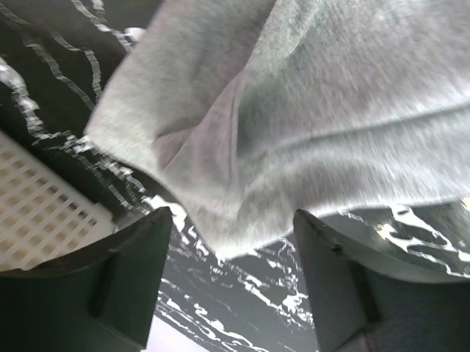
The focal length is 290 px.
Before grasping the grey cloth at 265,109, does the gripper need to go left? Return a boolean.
false
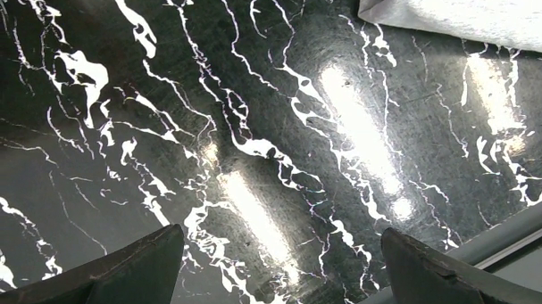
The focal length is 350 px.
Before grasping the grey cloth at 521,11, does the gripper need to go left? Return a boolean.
false
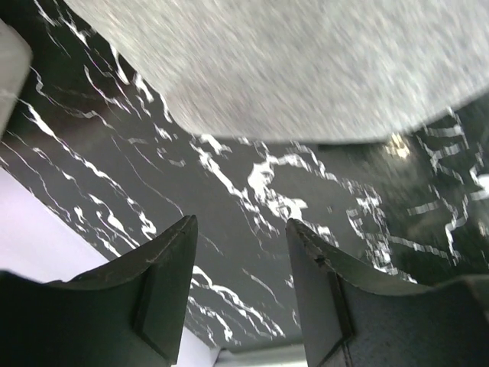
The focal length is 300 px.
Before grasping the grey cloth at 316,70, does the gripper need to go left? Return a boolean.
false
